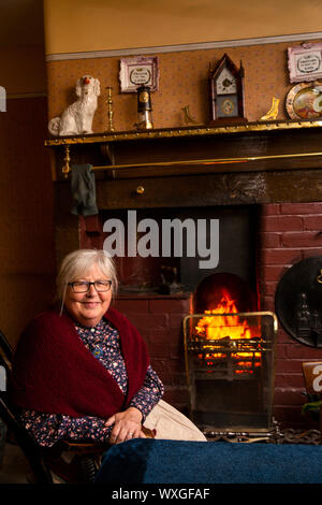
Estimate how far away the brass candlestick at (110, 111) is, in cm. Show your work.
Edge pixels: (109, 86), (110, 131)
Real size ~ 28.8 cm
Apparent size = sqrt((110 - 109)**2 + (131 - 86)**2) = 45 px
Focal length ~ 390 px
Distance from the camera = focal length * real size / apparent size = 390 * 28.8 / 45 = 249.6 cm
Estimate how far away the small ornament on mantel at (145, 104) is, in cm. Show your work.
Edge pixels: (144, 85), (144, 129)
Real size ~ 27.3 cm
Apparent size = 129 - 85 = 44 px
Distance from the camera = focal length * real size / apparent size = 390 * 27.3 / 44 = 242.0 cm
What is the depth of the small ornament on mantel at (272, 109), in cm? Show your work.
Edge pixels: (277, 98), (263, 121)
Real size ~ 16.7 cm
Apparent size = sqrt((277 - 263)**2 + (121 - 98)**2) = 27 px
Distance from the camera = focal length * real size / apparent size = 390 * 16.7 / 27 = 241.2 cm
